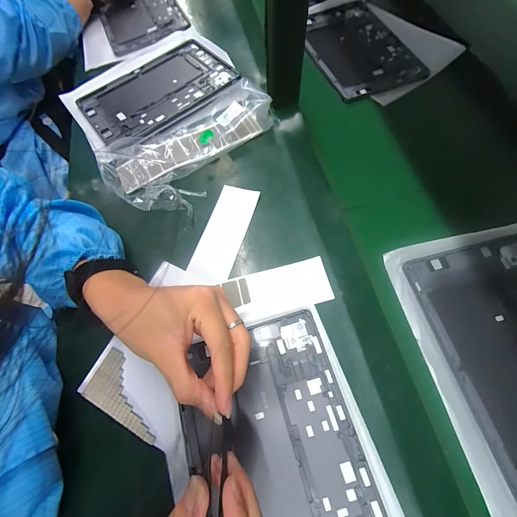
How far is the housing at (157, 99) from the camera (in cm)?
47.2
